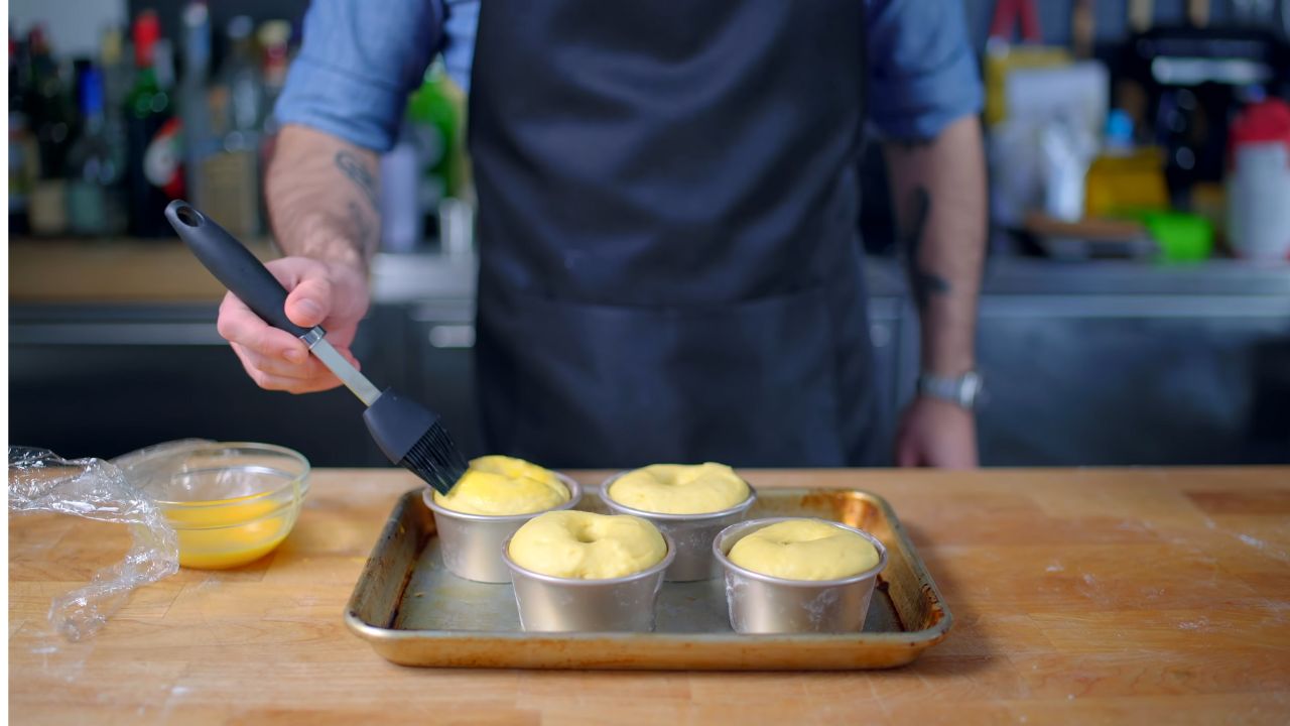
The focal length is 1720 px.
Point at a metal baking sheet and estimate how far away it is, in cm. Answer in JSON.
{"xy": [685, 612], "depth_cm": 97.5}
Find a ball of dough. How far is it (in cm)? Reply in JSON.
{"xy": [588, 546], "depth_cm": 93.6}
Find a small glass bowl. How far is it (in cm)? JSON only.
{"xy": [224, 497], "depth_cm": 109.2}
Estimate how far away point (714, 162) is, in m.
1.27
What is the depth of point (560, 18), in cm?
125.7
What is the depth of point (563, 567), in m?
0.92
